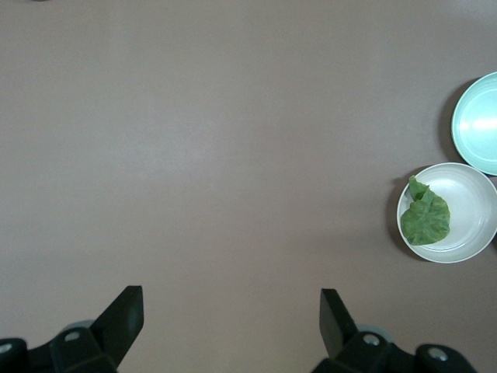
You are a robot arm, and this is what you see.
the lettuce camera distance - 58.9 centimetres.
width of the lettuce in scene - 8.4 centimetres.
